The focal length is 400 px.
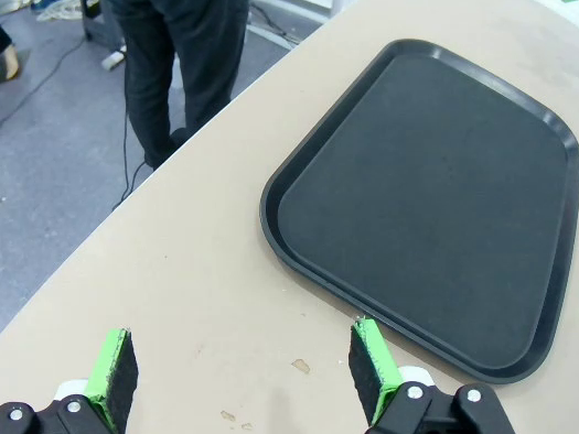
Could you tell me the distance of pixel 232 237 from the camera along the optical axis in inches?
11.84

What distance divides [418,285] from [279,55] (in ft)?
5.228

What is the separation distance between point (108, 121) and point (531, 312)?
1.598 meters

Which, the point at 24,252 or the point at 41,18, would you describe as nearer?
the point at 24,252

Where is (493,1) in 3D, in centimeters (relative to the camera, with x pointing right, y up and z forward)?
(37.4, 38.6, 58.5)

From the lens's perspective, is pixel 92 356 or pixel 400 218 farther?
pixel 400 218

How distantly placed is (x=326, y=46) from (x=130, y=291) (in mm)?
340

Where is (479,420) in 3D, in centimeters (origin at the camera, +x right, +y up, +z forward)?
(4.7, -4.9, 8.1)

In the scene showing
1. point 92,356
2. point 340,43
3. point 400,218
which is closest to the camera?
point 92,356

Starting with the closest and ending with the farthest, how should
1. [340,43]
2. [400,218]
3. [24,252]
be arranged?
[400,218] < [340,43] < [24,252]

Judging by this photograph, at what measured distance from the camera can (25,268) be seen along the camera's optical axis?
3.669 ft

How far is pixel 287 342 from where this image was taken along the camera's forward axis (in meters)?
0.263

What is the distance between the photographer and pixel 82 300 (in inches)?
10.35

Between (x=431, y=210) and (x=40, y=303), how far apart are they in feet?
1.052

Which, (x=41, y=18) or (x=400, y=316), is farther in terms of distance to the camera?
(x=41, y=18)

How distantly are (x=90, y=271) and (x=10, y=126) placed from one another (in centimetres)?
165.8

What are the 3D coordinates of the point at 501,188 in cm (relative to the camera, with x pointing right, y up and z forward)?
(19.8, 2.7, 33.9)

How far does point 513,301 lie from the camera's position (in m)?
0.284

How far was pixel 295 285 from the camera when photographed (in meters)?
0.285

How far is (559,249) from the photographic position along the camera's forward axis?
30.9 cm

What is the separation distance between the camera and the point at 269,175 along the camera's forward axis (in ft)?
1.093

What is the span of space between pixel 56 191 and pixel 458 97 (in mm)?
1361

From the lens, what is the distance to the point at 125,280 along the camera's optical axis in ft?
0.902
